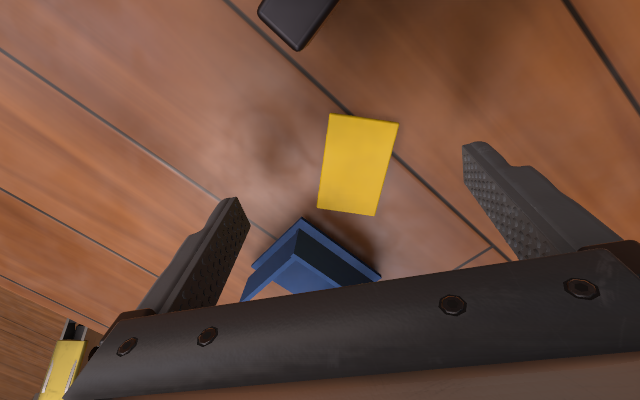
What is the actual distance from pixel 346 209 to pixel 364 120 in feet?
0.193

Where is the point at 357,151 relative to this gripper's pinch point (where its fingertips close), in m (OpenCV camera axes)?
(0.009, -0.023, 0.024)

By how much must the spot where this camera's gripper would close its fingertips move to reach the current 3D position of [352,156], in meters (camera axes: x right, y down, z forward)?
(0.006, -0.020, 0.026)

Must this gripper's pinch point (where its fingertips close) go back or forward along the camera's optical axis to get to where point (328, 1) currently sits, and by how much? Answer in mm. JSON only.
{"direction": "back", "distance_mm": 43}

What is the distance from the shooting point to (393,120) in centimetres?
16.8

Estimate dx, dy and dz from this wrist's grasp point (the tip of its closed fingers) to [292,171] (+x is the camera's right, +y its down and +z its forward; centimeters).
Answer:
(-3.0, -1.2, 3.6)

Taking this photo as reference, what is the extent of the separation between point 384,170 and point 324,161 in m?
0.036

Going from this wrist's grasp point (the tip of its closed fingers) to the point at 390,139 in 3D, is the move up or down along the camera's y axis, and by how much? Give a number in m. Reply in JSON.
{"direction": "up", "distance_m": 0.029}

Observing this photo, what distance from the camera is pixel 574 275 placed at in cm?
5.4

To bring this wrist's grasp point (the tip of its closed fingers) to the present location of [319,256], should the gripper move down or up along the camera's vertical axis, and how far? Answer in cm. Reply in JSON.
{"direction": "down", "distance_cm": 4.0}

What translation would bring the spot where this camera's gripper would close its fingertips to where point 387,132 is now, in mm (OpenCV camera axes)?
(25, -32, 17)

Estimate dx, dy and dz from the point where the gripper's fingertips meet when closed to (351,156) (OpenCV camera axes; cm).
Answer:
(0.6, -2.0, 2.6)

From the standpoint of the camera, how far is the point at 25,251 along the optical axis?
0.797ft

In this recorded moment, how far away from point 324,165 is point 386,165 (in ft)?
0.120

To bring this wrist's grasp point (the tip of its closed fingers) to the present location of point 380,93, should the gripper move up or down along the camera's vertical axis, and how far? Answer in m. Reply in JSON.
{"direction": "up", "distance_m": 0.051}

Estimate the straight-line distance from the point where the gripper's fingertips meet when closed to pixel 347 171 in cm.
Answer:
3.3

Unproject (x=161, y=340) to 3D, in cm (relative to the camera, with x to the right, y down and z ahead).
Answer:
(-3.6, 3.2, 6.8)

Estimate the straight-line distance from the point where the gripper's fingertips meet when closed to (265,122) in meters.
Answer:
0.063

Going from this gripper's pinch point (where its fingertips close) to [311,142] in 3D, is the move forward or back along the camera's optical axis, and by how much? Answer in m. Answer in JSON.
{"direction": "forward", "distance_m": 0.026}

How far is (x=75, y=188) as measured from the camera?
0.680 feet
